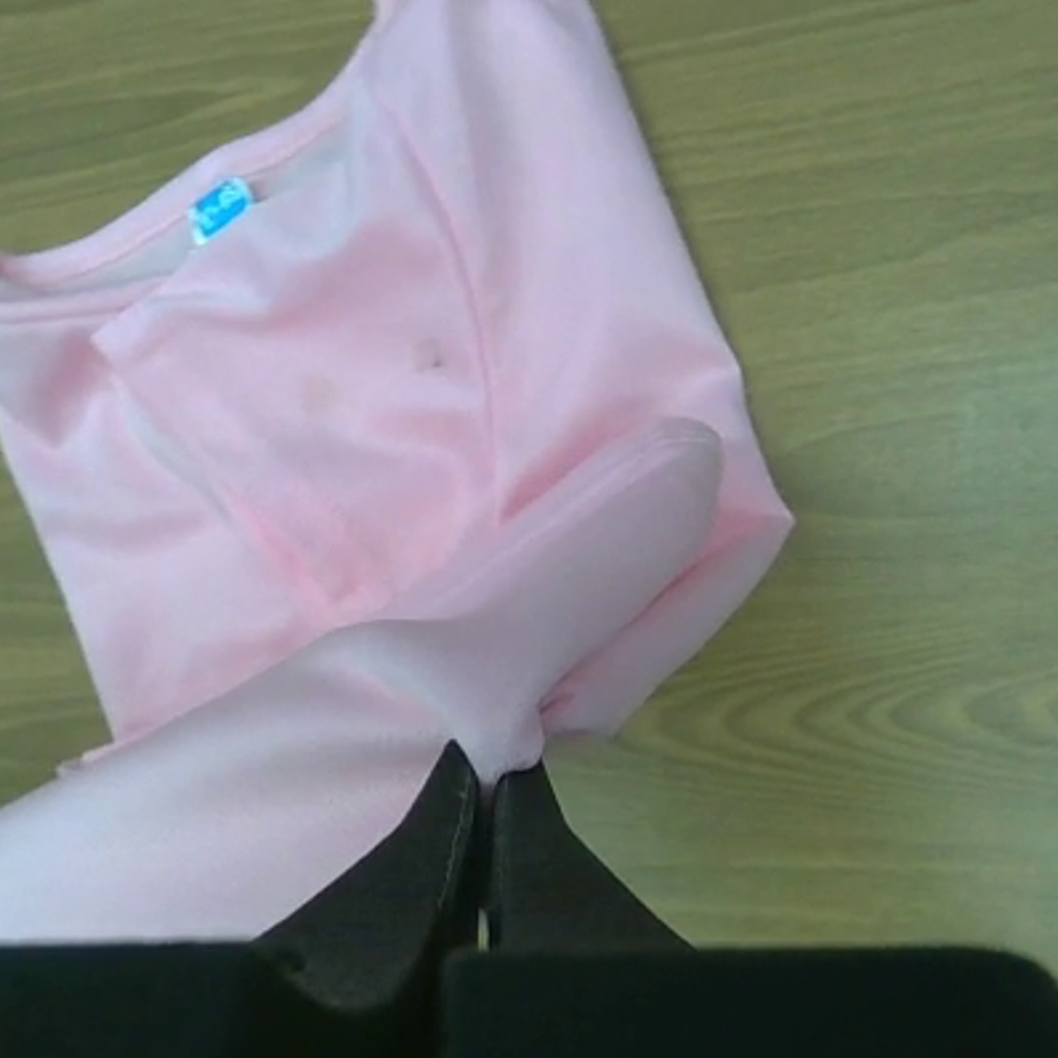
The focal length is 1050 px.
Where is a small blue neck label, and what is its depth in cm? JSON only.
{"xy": [224, 206], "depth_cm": 32.7}
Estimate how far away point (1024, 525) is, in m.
0.281
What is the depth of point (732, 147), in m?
0.295
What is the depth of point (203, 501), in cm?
34.0
